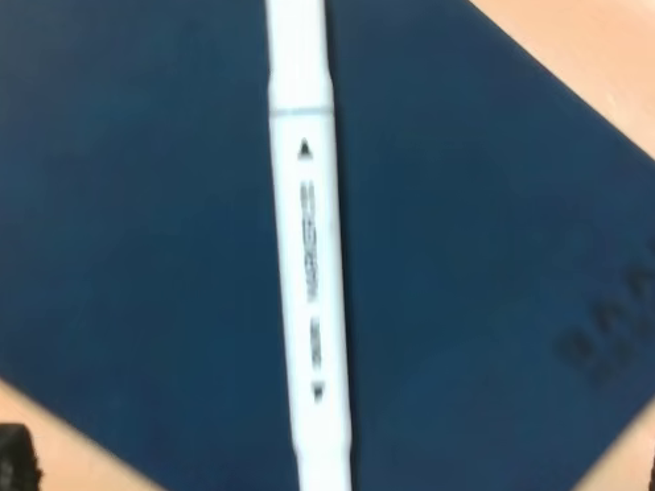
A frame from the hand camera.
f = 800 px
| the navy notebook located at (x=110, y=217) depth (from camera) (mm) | 205 |
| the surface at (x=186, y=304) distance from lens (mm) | 208 |
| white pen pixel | (x=309, y=256) |
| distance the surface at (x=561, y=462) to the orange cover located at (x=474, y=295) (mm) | not found |
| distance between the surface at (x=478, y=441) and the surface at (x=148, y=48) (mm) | 133 |
